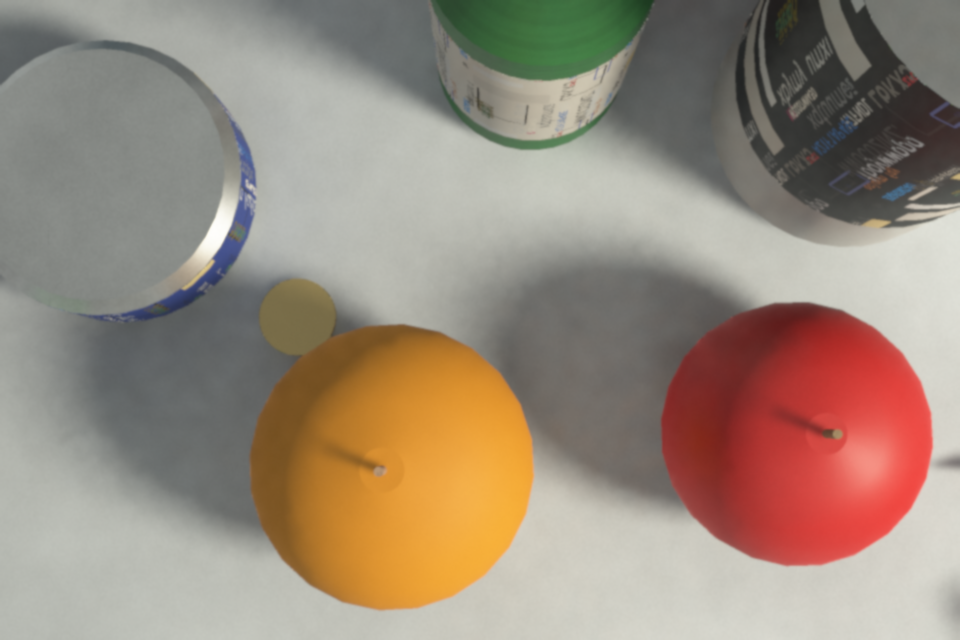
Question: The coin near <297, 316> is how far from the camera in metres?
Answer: 0.400 m

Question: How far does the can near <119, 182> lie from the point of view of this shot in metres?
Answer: 0.371 m

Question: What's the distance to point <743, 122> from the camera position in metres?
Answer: 0.364 m

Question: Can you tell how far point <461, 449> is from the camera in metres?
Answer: 0.327 m

